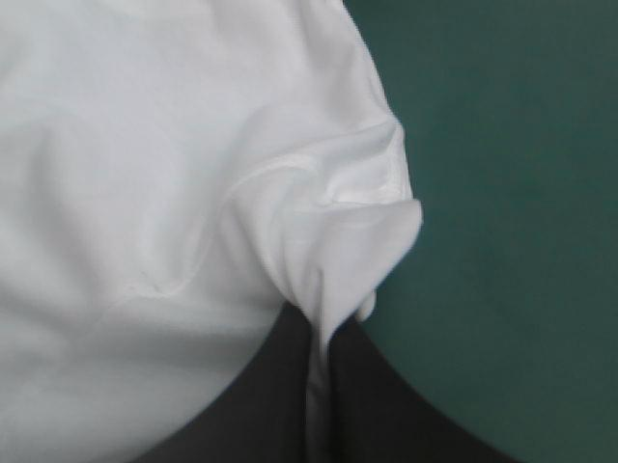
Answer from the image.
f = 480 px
1. Tell me how far into the scene the spot at 541,39 sits, measured from the camera.
Options: 50.9 cm | 25.8 cm
25.8 cm
2. How far into the scene is the spot at 457,77, counting from the camera?
Options: 25.3 cm | 13.9 cm
25.3 cm
3. depth from camera for the spot at 287,321
Options: 5.7 cm | 10.4 cm
10.4 cm
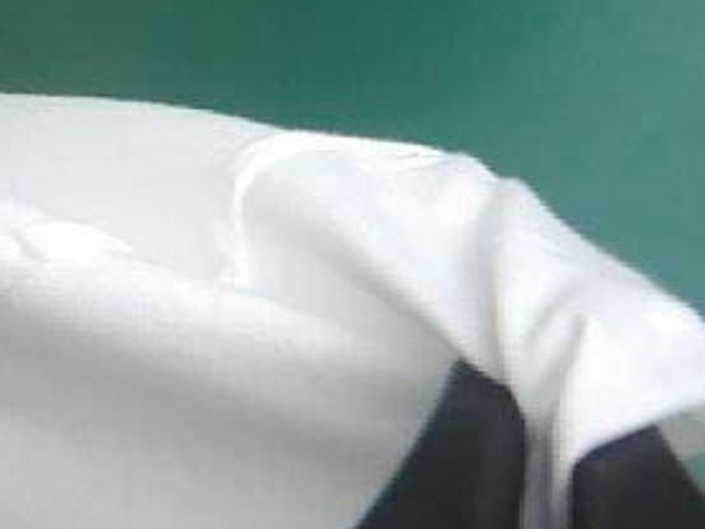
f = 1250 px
4. Tell me how far into the scene the spot at 309,64 sits, measured from the camera.
Options: 25.6 cm | 38.7 cm
38.7 cm
5. How far into the scene is the spot at 67,26, counting from the camera?
Options: 187.4 cm | 86.7 cm | 40.1 cm | 18.6 cm
40.1 cm
6. depth from camera for the spot at 538,59
Options: 56.7 cm | 38.0 cm
38.0 cm
